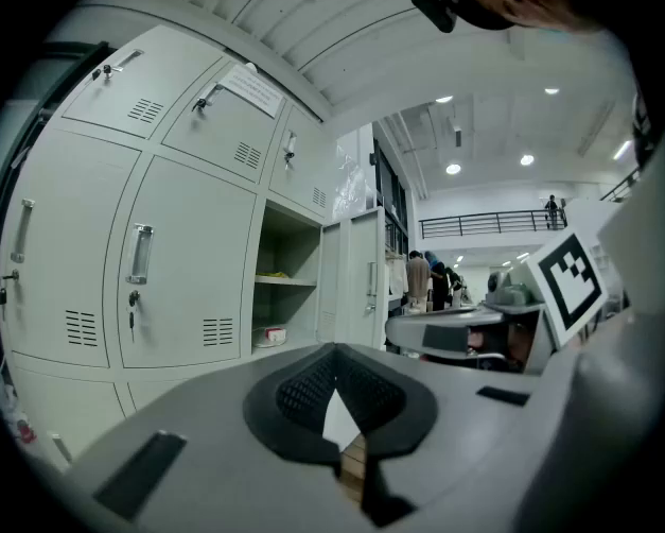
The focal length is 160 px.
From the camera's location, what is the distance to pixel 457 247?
190.73 inches

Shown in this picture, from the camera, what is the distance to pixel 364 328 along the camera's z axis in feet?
1.390

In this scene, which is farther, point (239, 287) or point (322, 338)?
point (322, 338)

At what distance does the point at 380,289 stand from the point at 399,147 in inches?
209.04

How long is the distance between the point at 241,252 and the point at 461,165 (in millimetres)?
6921

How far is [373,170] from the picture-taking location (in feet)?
7.341

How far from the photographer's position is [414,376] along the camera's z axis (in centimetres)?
6.2

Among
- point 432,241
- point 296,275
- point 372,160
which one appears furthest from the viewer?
point 432,241

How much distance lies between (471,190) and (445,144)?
87.96 inches

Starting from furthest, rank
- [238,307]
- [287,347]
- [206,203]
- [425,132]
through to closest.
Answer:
[425,132] → [287,347] → [238,307] → [206,203]

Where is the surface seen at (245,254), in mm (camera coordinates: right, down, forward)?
(-213, -29, 365)

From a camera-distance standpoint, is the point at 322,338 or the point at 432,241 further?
the point at 432,241

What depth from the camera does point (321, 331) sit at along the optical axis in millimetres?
549

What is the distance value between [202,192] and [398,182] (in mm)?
5979

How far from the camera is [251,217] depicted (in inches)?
14.90

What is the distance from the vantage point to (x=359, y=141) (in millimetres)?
1934

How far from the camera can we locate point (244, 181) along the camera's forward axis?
0.356 meters

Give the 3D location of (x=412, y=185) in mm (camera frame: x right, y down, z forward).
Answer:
(2914, -2985, 5141)

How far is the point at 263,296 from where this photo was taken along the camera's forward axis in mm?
825

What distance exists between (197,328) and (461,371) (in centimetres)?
41.5

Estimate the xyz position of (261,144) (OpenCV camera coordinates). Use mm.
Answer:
(-212, -359, 385)

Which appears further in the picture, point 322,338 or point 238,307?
point 322,338

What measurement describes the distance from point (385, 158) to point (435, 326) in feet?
17.499
